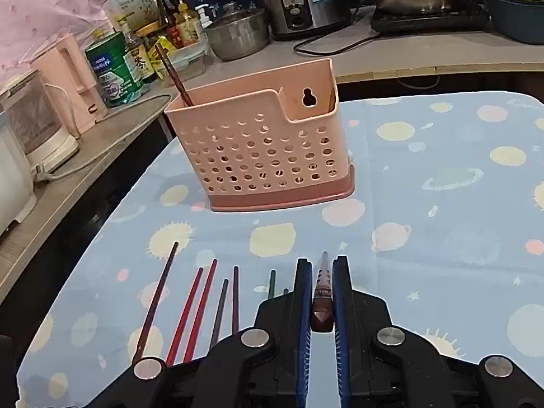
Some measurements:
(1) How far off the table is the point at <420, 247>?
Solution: 0 mm.
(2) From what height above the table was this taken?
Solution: 258 mm.
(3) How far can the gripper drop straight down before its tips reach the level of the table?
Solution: 150 mm.
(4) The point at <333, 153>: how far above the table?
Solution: 55 mm.
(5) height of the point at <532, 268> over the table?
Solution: 0 mm.
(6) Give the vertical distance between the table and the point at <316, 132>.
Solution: 85 mm.
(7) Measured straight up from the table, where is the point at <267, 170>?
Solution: 50 mm.
